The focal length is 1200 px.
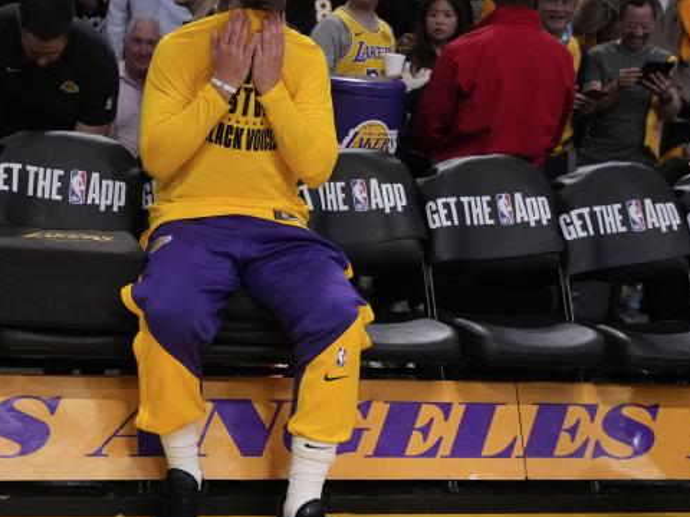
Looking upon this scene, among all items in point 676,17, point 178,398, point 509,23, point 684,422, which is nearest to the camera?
point 178,398

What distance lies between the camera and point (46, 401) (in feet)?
13.1

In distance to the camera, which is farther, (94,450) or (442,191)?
(442,191)

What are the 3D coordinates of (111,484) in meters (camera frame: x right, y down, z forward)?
(-0.81, 0.79, 4.14)

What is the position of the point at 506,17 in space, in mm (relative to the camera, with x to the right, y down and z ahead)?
(726, -1085, 5504)

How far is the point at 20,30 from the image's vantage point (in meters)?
4.79

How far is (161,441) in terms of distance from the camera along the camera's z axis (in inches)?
156

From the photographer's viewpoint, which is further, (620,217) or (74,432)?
(620,217)

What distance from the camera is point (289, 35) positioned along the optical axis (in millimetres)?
4273

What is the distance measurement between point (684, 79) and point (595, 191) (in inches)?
143

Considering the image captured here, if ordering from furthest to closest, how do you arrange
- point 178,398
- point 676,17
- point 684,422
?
point 676,17
point 684,422
point 178,398

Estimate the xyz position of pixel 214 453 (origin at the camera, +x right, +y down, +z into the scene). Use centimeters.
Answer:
(-45, 67, 411)

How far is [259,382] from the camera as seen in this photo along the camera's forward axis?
4205 millimetres

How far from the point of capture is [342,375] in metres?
3.77

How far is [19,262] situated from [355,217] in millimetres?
1338

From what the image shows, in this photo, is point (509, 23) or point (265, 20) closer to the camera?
point (265, 20)

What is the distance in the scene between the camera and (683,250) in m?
4.94

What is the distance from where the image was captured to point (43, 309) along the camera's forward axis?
3894 millimetres

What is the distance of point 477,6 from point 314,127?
5.83 m

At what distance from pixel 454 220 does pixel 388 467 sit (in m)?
1.05

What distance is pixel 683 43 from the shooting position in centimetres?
829

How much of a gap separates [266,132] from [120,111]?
7.97ft

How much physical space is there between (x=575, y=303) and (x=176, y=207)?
2.12 meters
